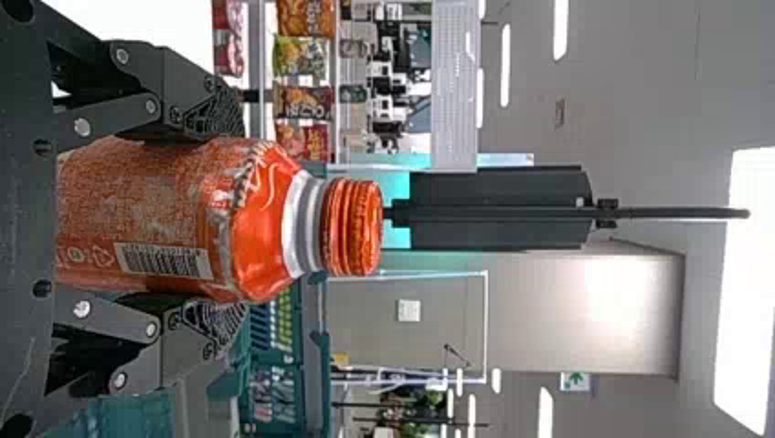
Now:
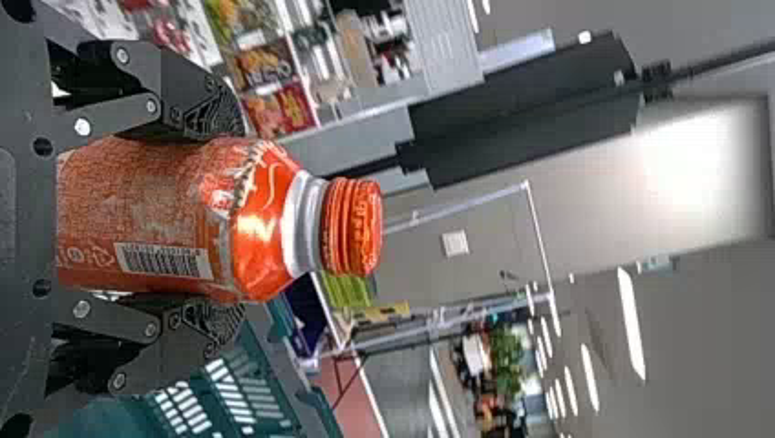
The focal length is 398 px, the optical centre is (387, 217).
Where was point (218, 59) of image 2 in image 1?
[268, 86]
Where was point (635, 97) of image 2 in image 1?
[588, 220]
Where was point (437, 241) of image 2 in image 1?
[393, 305]
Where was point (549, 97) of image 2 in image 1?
[524, 200]
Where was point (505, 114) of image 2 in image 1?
[487, 202]
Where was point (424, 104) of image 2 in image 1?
[424, 175]
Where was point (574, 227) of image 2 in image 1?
[516, 323]
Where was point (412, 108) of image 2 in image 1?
[413, 175]
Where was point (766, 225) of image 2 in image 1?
[670, 365]
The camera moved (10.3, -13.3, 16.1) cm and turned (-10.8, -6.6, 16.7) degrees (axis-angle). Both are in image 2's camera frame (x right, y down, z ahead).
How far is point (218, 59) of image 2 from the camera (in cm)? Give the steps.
Same point in image 1: (268, 86)
Lens distortion: small
With the camera's turn undone = (268, 86) rotated by (10.8, 6.6, -16.7) degrees = (264, 40)
Shift in x = 264 − 218 = 46 px
Pixels from centre = 264 − 387 = -123 px
Depth = (focal length × move right − pixels from centre × move ahead) / shift = (398 × 10.3 − (-123) × 16.1) / 46 = (4099.4 − (-1980.3)) / 46 = 6079.7 / 46 = 132.2 cm
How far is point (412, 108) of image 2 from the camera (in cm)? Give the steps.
Same point in image 1: (413, 175)
Lens distortion: small
With the camera's turn undone = (413, 175) rotated by (10.8, 6.6, -16.7) degrees = (436, 84)
Shift in x = 436 − 412 = 24 px
Pixels from centre = 436 − 387 = 49 px
Depth = (focal length × move right − pixels from centre × move ahead) / shift = (398 × 10.3 − 49 × 16.1) / 24 = (4099.4 − 788.9) / 24 = 3310.5 / 24 = 137.9 cm
